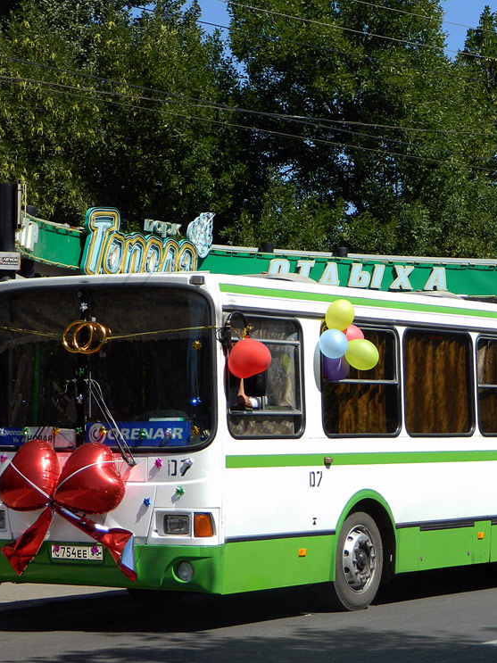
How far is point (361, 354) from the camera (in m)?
11.23
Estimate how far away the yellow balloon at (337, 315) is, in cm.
1113.3
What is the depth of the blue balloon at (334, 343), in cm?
1099.2
